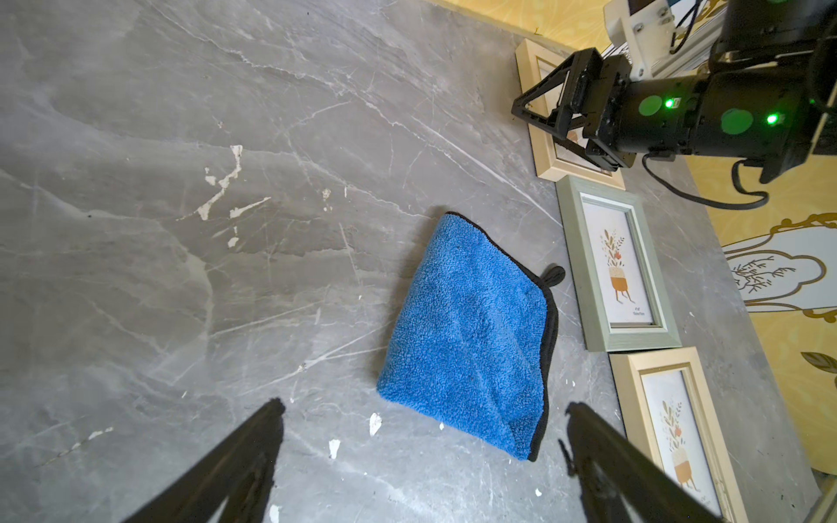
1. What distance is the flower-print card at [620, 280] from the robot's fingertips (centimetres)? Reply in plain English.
Straight-line range from the fingertips to the flower-print card at [620, 280]: 37.0 cm.
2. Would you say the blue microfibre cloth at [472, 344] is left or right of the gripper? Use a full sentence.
The blue microfibre cloth at [472, 344] is positioned to the gripper's right.
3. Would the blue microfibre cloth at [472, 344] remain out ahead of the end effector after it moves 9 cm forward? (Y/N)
Y
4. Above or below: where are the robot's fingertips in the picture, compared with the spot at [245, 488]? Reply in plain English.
The robot's fingertips appear above the spot at [245, 488] in the picture.
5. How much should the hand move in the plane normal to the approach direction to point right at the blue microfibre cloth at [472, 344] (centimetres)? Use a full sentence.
It's 4.3 cm right and 7.8 cm down in the gripper's frame.
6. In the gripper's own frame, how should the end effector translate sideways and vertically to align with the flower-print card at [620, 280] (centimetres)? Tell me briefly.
Move 25.2 cm right and 10.3 cm down.
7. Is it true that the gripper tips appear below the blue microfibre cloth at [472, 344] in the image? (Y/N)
Y.
